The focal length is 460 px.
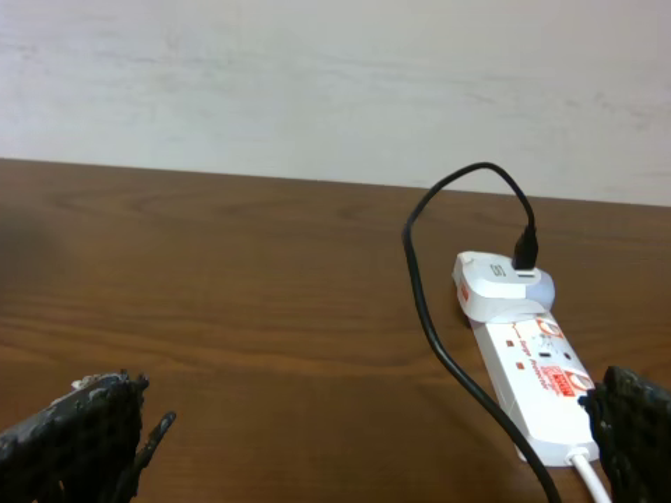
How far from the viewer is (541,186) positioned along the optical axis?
62.4 centimetres

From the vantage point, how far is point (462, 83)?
0.557 metres

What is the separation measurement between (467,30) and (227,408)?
48.6 cm

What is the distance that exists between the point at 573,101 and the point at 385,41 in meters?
0.255

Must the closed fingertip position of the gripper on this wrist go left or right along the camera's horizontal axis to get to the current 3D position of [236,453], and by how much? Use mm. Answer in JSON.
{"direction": "left", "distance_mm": 62}

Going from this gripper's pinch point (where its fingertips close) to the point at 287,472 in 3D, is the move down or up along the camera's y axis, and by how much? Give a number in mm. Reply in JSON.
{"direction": "down", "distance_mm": 91}

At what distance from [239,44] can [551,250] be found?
0.431m

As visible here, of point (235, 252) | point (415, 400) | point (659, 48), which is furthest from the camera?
point (659, 48)

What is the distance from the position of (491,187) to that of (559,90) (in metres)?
0.148

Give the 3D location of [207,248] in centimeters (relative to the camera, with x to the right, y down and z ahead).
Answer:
(-12.7, -0.4, 45.9)

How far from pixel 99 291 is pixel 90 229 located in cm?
12.0

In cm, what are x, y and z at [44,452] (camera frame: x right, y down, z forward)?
(-4.4, 3.0, 7.1)

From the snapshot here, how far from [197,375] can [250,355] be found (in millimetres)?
39

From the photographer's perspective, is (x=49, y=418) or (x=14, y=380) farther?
(x=14, y=380)

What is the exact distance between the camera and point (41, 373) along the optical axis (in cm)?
31.6

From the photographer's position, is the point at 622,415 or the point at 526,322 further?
the point at 526,322

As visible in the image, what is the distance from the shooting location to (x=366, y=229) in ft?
1.640

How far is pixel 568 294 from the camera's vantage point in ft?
1.371

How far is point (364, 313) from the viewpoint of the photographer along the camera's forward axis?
0.378 meters

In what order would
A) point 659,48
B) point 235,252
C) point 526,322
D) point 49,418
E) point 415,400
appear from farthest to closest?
point 659,48 → point 235,252 → point 526,322 → point 415,400 → point 49,418

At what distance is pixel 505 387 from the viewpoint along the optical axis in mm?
300

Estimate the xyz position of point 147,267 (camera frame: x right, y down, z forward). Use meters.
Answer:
(-0.173, 0.015, 0.427)

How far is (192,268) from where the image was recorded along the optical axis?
427mm

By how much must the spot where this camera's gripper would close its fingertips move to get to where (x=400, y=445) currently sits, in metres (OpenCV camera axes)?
(0.035, 0.083, 0.179)

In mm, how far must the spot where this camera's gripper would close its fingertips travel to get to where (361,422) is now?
206

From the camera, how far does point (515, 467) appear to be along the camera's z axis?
0.262m

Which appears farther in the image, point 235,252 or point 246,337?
point 235,252
